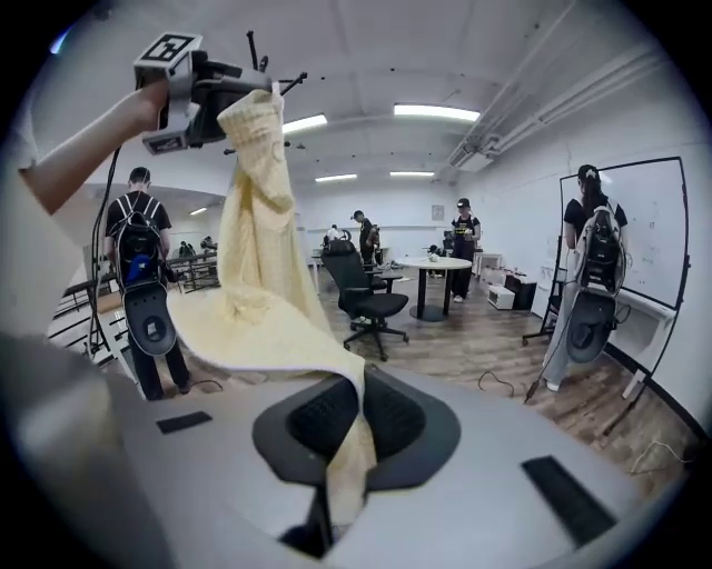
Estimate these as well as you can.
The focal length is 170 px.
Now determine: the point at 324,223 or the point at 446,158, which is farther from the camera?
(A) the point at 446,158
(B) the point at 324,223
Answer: B
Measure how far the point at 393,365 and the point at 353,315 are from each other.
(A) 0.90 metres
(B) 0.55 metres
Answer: B
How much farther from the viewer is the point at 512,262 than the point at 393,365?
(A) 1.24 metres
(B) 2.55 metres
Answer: A
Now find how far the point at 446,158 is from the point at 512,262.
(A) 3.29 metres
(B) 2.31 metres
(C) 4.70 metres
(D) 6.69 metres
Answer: A
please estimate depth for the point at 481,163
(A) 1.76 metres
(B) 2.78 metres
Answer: B
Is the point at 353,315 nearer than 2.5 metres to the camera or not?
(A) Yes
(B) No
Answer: A
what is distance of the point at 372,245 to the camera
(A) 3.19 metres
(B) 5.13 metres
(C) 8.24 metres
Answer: A
